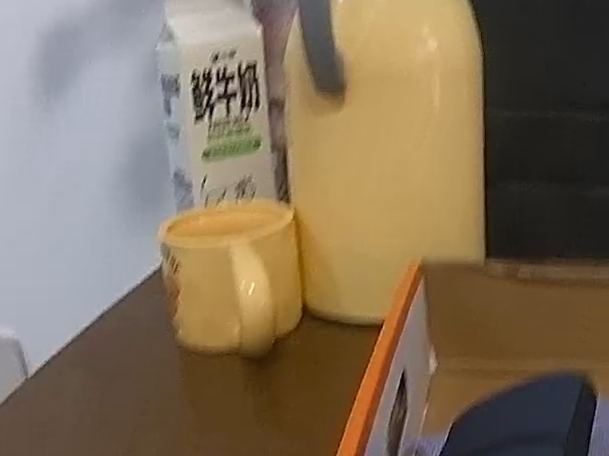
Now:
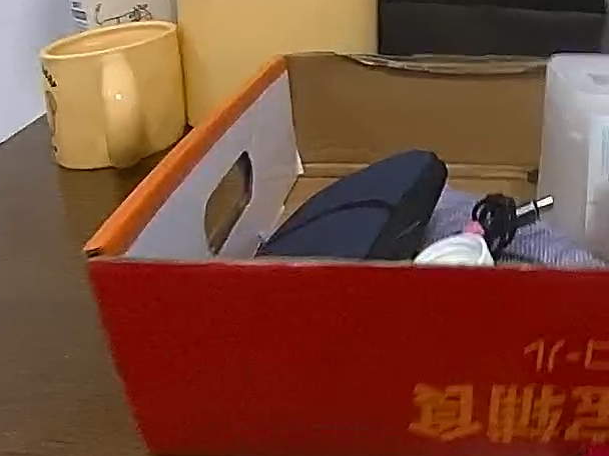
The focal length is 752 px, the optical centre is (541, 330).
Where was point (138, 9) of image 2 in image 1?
[243, 183]
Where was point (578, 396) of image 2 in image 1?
out of view
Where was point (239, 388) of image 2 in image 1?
out of view
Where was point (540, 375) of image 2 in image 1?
out of view
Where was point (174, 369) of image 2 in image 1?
out of view
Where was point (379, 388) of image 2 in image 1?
out of view
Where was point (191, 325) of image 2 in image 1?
out of view
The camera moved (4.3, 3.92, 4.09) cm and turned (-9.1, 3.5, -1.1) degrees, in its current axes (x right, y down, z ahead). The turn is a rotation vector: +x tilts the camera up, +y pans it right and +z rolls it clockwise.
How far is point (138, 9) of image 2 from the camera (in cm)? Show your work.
Same point in image 1: (243, 183)
Lens distortion: too large to triangulate
Estimated depth: about 48.7 cm
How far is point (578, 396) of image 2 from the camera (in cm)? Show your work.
Same point in image 1: out of view, so can't triangulate
Estimated depth: about 20.5 cm
